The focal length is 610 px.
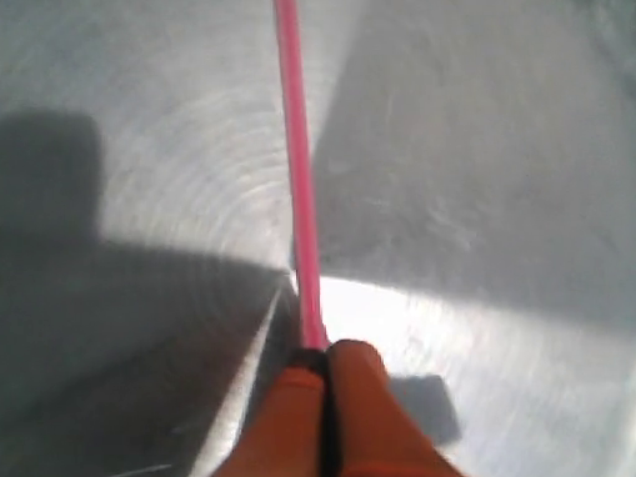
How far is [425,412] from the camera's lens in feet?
0.537

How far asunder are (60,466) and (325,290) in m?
0.074

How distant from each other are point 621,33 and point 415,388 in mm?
114

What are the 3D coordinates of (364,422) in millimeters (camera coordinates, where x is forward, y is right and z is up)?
(87, 6, -26)

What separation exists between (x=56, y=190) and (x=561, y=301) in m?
0.134

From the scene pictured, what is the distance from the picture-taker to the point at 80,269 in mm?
146

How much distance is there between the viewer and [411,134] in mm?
163

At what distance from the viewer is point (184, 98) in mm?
151

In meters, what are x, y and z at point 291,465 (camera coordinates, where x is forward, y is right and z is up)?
(0.077, -0.003, -0.028)

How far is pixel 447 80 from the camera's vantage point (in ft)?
0.541

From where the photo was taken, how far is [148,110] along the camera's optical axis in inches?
5.88

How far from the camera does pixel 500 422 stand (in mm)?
168

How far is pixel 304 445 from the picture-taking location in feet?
0.268

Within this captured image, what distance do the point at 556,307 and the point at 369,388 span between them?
95mm

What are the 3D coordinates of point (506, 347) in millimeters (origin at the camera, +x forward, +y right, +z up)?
(168, 51, -30)

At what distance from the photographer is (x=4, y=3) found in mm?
143

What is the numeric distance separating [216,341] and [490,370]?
2.90 inches
